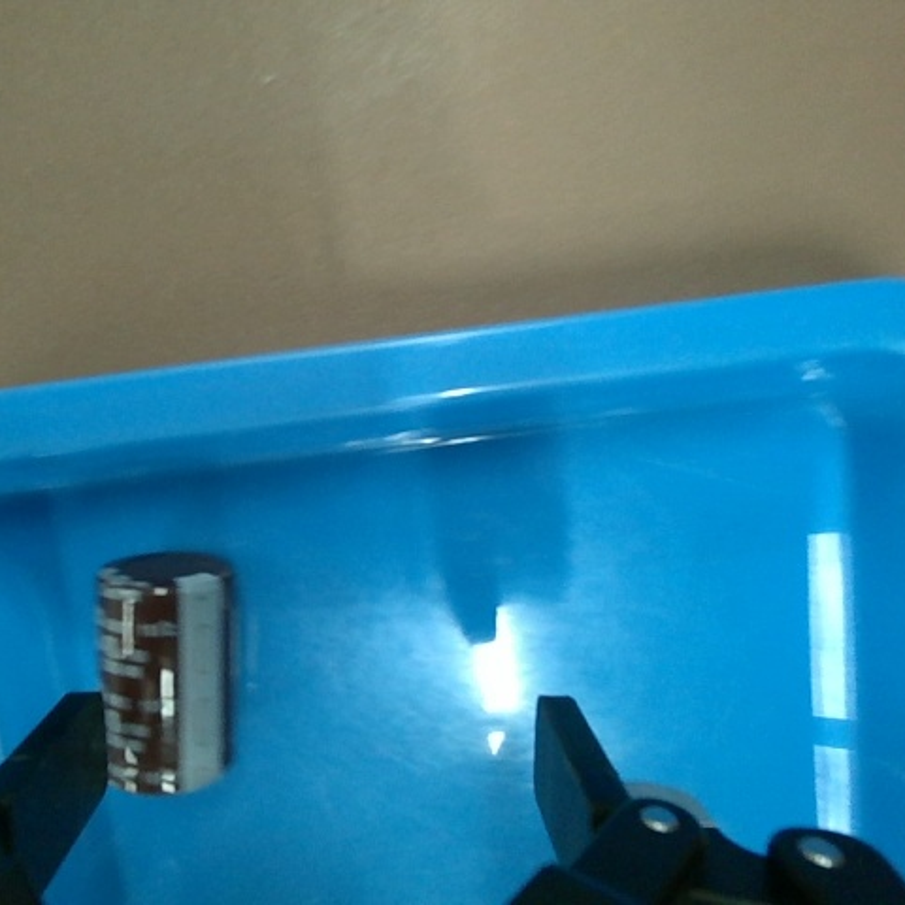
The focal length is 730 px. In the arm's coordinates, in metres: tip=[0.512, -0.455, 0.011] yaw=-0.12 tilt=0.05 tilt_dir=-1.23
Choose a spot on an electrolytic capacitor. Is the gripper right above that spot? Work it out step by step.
Electrolytic capacitor: pixel (164, 621)
Spot straight below the gripper: (323, 703)
Offset right in the picture: about -0.032 m
Offset up in the picture: about 0.030 m
Picture right, in the arm's axes = (cos(yaw), sin(yaw)) = (cos(-0.12), sin(-0.12)) = (0.993, -0.120)
Picture up, in the arm's axes = (-sin(yaw), cos(yaw)) = (0.120, 0.993)
Move = offset right * picture right + offset up * picture up = -0.032 * (0.993, -0.120) + 0.030 * (0.120, 0.993) = (-0.028, 0.034) m
Target = tip + move = (0.512, -0.455) + (-0.028, 0.034) = (0.484, -0.421) m
Length of the move = sqrt((-0.028)^2 + 0.034^2) = 0.044 m
Lined up (within 0.02 m)? 0.044 >= 0.02, so no
